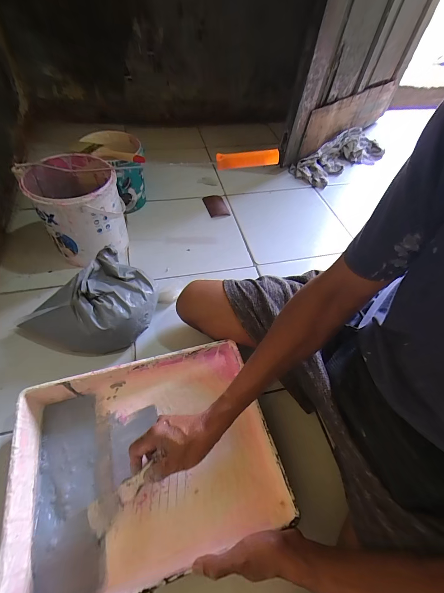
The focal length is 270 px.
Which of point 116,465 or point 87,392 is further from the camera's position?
point 87,392

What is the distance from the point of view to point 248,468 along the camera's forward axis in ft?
1.334

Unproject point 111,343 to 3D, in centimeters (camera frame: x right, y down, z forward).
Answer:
(-21.5, 9.1, 52.7)

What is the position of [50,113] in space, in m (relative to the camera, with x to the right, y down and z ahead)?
(-0.657, -0.698, 1.041)

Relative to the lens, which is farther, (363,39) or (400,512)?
(363,39)

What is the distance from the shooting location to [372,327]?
0.347 m

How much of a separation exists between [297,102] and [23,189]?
0.803 meters

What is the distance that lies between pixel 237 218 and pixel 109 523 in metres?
0.760

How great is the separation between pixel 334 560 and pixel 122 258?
69.6cm

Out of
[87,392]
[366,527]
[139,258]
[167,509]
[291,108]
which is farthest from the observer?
[291,108]

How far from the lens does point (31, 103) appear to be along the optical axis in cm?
100.4

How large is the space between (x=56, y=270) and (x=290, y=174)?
858mm

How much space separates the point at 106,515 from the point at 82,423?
14.2cm

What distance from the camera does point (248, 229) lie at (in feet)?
2.815

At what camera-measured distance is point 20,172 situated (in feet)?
1.902

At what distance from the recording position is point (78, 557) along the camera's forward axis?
1.185 feet

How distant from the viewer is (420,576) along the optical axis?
10.21 inches

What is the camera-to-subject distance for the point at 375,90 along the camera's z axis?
1.145 meters

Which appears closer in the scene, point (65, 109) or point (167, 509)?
point (167, 509)

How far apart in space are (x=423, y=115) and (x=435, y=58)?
30.6 cm

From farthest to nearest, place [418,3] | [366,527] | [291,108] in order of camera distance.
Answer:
[418,3]
[291,108]
[366,527]

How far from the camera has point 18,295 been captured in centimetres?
61.0

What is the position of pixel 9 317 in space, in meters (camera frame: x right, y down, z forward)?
(-0.451, 0.044, 0.578)
